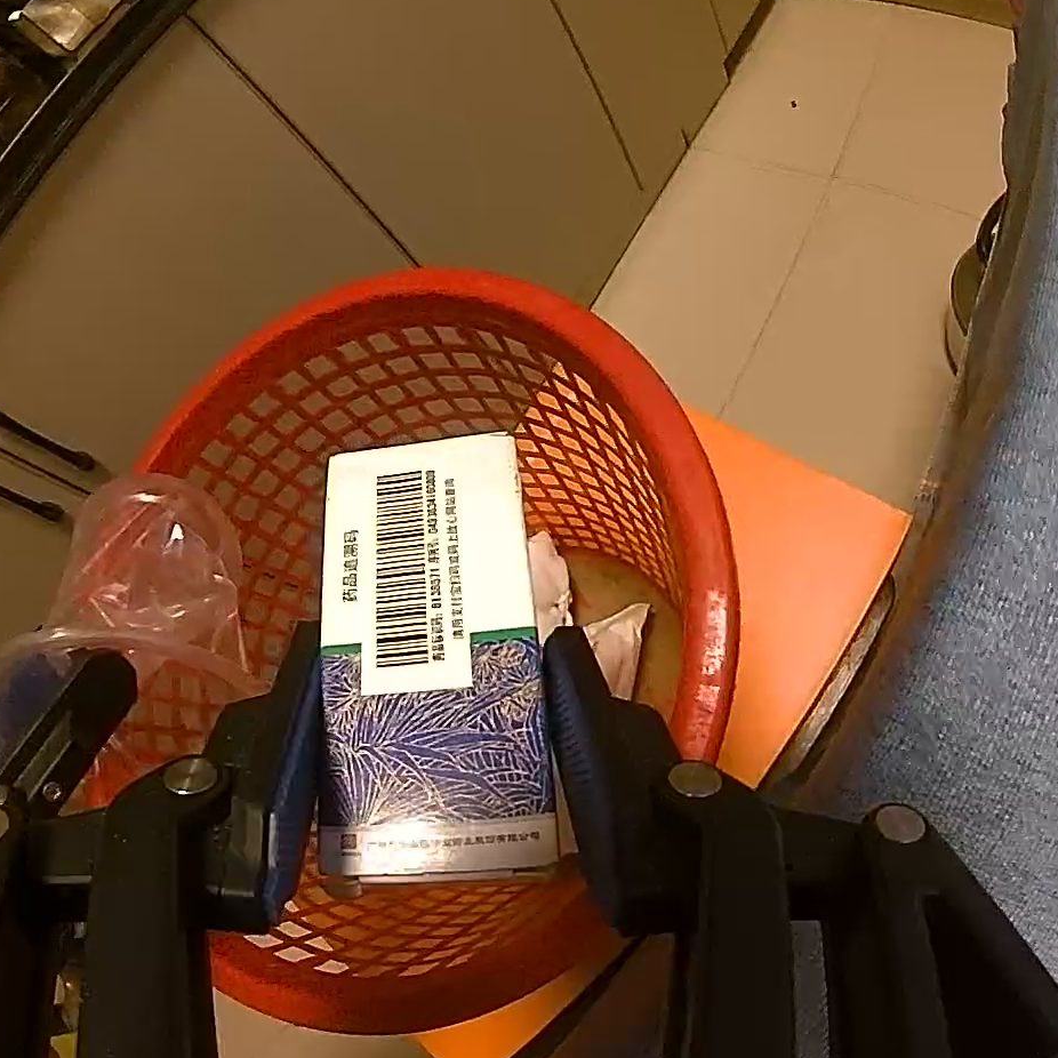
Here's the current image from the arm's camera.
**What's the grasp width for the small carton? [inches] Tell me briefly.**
Measured across, the small carton comes to 1.4 inches.

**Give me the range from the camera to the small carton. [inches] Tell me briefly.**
The depth of the small carton is 4.0 inches.

